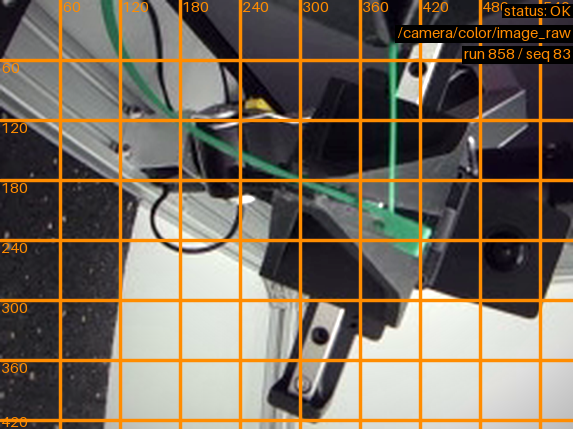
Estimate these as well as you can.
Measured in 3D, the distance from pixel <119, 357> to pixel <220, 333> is 195 mm.
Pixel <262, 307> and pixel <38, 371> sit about 437 mm from each other.
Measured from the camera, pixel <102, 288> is 485 mm away.
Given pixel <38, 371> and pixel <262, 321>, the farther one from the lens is pixel <262, 321>.
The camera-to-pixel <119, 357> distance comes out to 515 mm.
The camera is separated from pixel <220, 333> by 691 mm.
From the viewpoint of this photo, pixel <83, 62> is 435 mm away.
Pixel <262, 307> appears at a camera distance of 806 mm.
